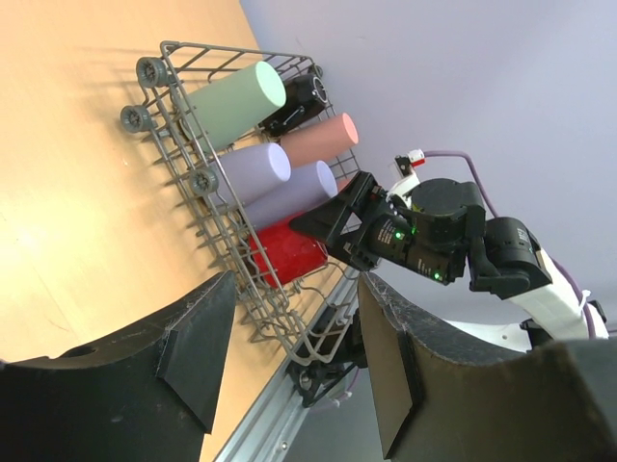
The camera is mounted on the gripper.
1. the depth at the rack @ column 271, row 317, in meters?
Looks like 0.481 m.
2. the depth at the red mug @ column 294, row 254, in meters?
Looks like 0.488 m.
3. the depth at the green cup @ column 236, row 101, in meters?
Looks like 0.463 m.
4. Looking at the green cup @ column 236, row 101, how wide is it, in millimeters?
I'd say 70 mm.
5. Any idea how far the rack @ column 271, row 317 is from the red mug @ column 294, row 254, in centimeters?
Just about 8.5 cm.
